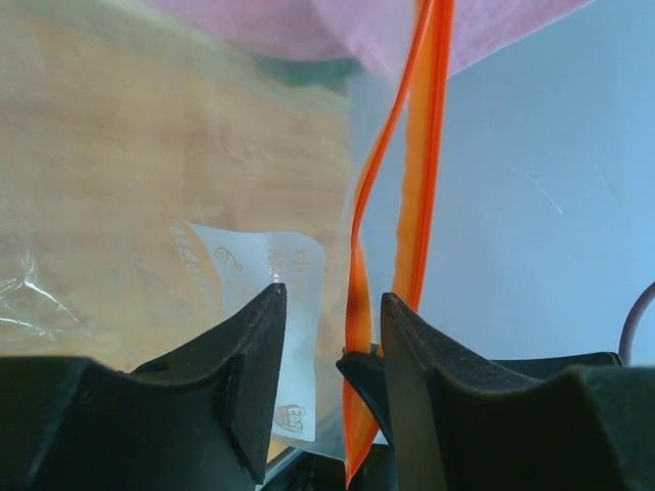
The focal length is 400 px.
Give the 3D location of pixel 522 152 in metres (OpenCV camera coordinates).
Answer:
(0.309, -0.158, 0.651)

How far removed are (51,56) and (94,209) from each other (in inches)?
4.77

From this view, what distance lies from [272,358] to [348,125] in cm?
69.2

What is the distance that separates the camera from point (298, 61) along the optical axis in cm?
41.4

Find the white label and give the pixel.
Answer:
(268, 276)

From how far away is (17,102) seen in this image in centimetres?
28.4

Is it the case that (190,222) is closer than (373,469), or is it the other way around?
(190,222)

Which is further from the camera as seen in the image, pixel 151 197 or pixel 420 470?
pixel 151 197

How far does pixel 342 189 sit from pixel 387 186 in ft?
0.35

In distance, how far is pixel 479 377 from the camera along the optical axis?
7.2 centimetres

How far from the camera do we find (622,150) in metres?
0.58

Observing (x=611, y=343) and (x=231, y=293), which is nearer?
(x=231, y=293)

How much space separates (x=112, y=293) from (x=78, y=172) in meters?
0.10

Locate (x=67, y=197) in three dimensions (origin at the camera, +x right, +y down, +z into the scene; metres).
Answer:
(-0.206, -0.040, 0.306)

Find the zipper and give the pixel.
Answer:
(358, 276)

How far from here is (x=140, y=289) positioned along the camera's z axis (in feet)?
1.15

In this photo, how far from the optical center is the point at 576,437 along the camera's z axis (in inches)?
1.29

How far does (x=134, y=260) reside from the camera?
0.35 m

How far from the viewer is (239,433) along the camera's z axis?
0.07 metres
